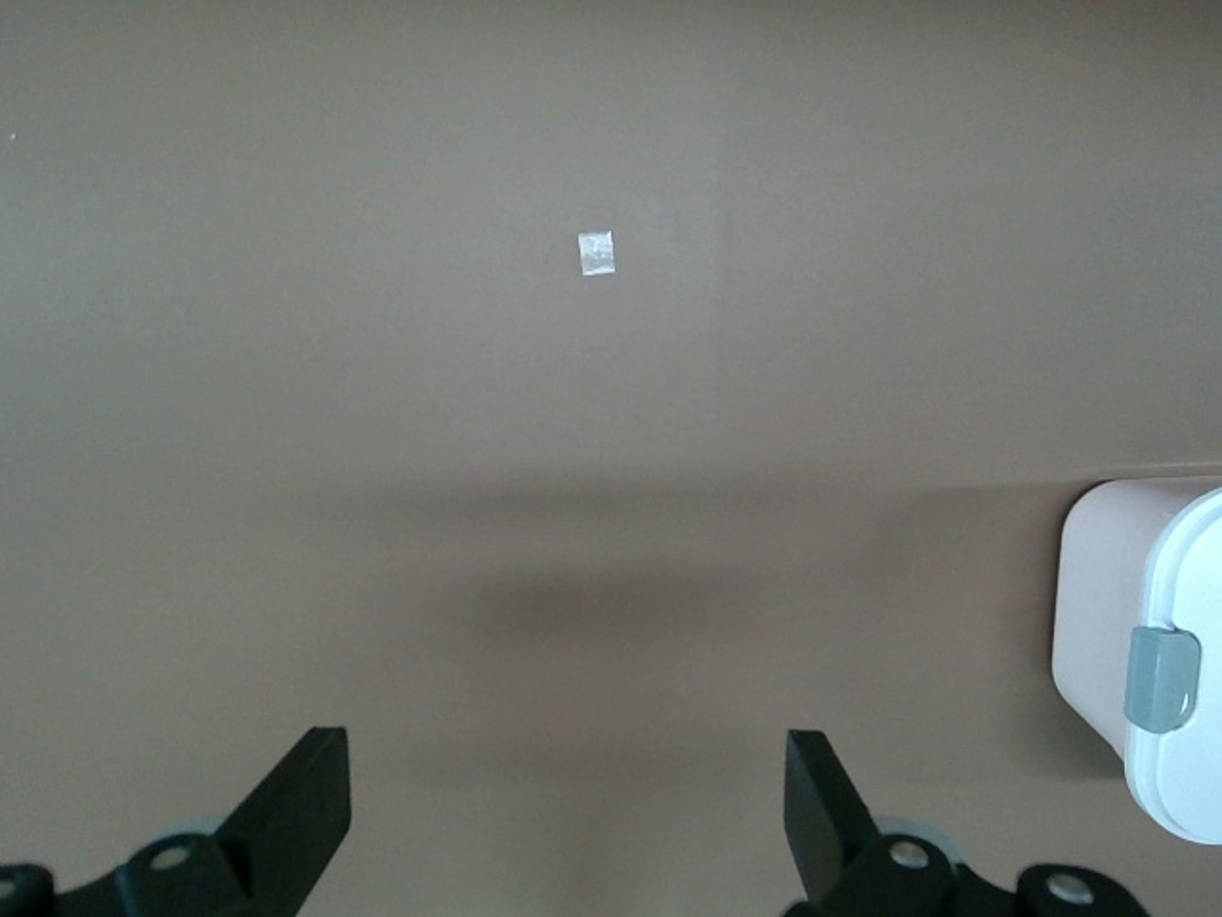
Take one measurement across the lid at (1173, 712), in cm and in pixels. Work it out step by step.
True size ≈ 20.4 cm
Endpoints: (1173, 518), (1173, 831)
Size in pixels = 831 − 518 = 313 px
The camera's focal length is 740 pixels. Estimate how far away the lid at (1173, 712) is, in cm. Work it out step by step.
Depth = focal length × true size ÷ size in pixels = 740 × 20.4 ÷ 313 = 48.2 cm
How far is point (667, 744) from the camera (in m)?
0.614
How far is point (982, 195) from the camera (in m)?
0.543
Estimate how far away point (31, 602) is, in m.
0.585
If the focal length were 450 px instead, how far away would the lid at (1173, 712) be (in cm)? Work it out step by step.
Depth = focal length × true size ÷ size in pixels = 450 × 20.4 ÷ 313 = 29.3 cm
